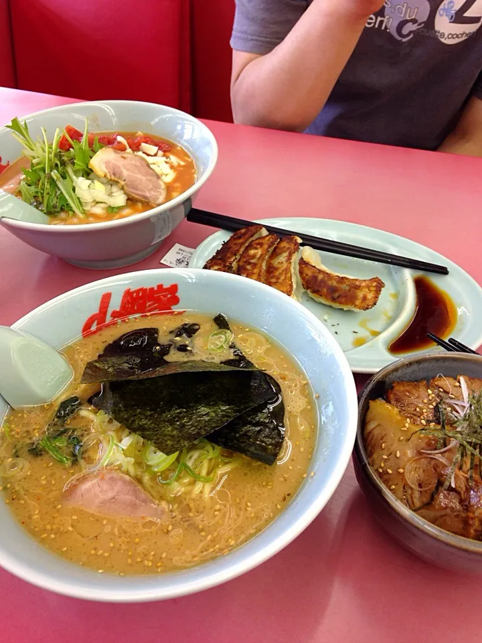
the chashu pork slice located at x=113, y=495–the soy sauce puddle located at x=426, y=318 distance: 28 centimetres
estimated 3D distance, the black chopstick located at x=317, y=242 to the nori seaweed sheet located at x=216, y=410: 23 centimetres
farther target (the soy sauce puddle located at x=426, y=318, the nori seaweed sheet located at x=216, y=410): the soy sauce puddle
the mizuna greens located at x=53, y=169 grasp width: 7 centimetres
